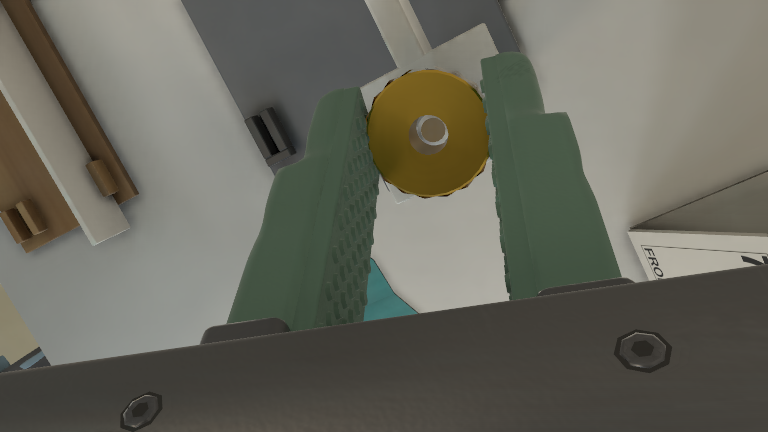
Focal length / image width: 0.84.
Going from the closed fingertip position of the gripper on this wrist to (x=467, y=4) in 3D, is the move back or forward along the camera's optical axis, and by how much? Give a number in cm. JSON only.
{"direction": "forward", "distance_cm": 22.0}

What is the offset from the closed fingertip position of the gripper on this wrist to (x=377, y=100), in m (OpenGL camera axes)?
(-0.012, 0.001, 0.008)

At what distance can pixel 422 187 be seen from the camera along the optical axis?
5.72 inches

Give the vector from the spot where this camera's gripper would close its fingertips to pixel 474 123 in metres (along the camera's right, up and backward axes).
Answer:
(0.009, -0.005, 0.010)

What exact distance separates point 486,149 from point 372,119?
2.6 cm

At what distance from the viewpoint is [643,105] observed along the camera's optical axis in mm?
375

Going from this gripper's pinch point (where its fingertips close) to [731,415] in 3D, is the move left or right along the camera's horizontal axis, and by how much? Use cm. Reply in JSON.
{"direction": "right", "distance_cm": 1.7}

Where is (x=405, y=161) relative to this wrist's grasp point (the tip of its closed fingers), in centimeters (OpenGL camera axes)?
(-0.5, -1.3, 0.6)

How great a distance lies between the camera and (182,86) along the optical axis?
1.373 feet

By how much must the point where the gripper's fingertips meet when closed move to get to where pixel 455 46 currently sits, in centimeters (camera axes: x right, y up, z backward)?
(0.8, 1.9, -1.7)

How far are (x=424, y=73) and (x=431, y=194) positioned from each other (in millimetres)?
27

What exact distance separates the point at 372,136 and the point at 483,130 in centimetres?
2.4

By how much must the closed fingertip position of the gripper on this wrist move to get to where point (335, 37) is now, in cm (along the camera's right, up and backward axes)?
(-3.9, 8.2, -23.7)

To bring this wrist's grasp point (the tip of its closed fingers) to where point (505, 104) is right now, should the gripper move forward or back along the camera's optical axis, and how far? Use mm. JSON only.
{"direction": "back", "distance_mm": 28}

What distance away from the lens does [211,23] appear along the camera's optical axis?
397 mm

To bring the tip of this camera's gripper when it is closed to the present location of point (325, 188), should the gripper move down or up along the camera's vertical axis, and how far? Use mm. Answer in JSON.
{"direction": "down", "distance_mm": 20}

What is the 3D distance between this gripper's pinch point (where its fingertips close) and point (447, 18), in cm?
24.2

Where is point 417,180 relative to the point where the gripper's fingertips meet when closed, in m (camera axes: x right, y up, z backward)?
(-0.003, -0.017, 0.005)

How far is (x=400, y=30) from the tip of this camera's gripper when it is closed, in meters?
0.030

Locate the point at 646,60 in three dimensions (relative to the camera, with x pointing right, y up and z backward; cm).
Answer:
(15.0, 8.9, -36.9)
